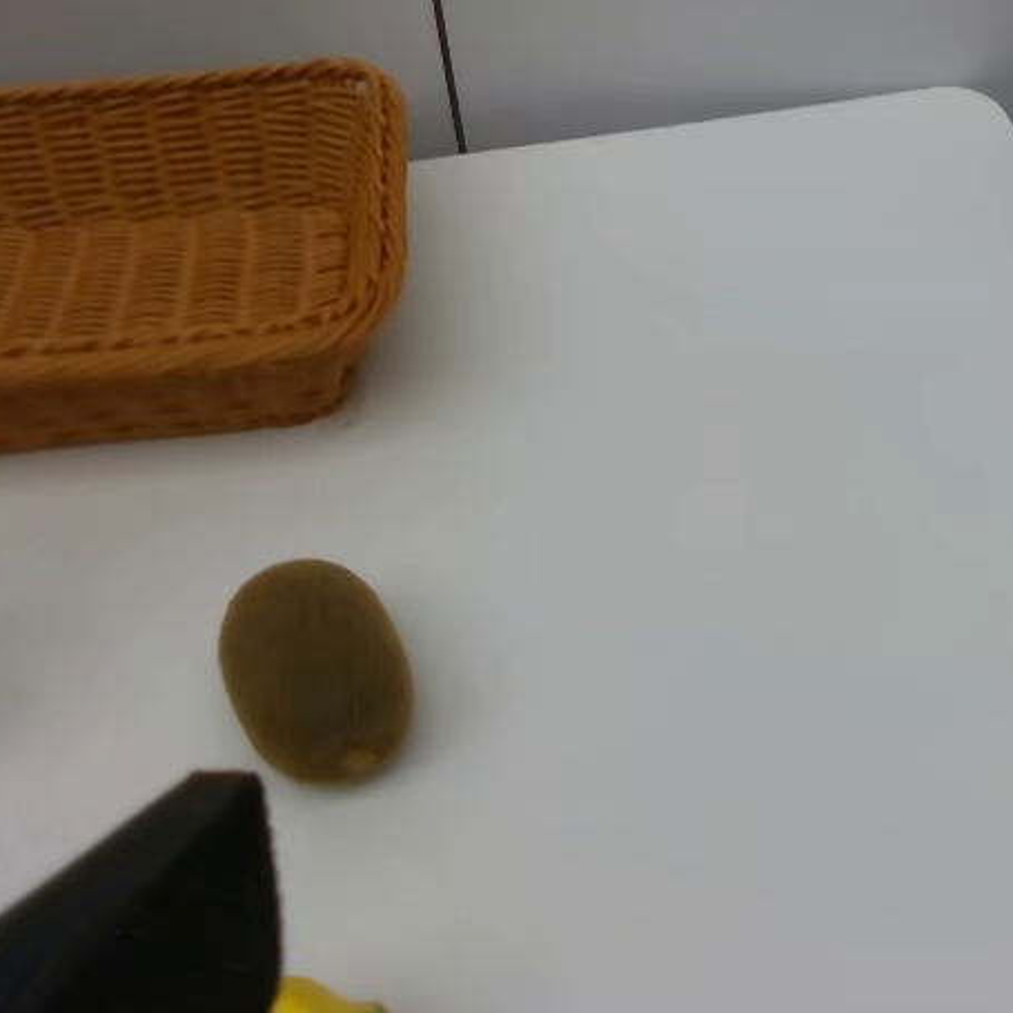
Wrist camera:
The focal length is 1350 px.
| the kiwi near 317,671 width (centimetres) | 5.1 |
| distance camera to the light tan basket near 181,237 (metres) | 0.584 |
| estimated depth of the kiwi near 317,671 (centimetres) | 39.4 |
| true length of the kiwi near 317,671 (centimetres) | 7.1 |
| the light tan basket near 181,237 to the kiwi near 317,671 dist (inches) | 10.7 |
